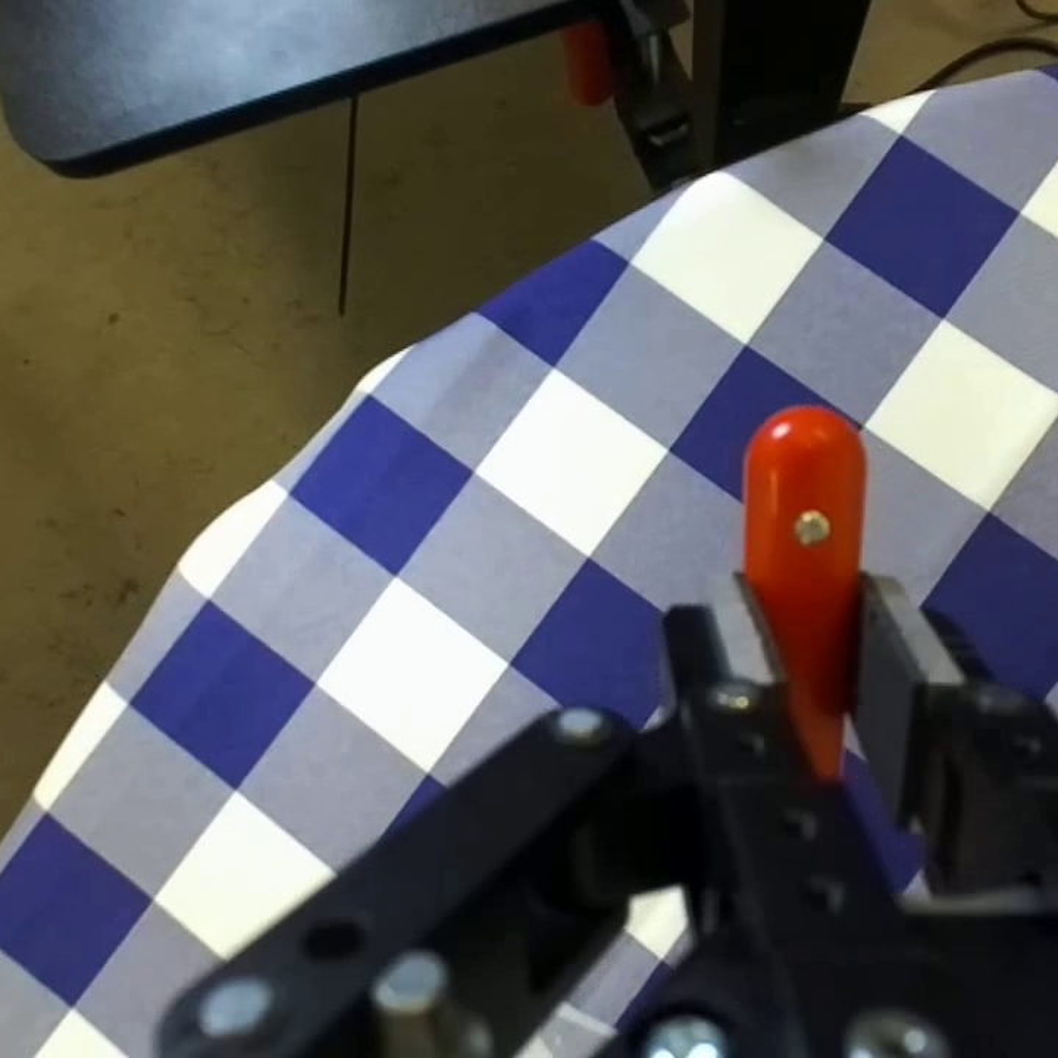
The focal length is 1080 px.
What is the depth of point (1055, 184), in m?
0.33
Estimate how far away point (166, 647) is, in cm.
34.2
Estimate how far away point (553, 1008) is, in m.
0.11
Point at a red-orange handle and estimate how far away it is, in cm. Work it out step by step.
Pixel: (805, 460)
Endpoints: (754, 592), (857, 592)
Size in pixels = 857 − 754 = 103 px
True size ≈ 1.6 cm
Depth = focal length × true size / size in pixels = 1080 × 1.6 / 103 = 16.8 cm
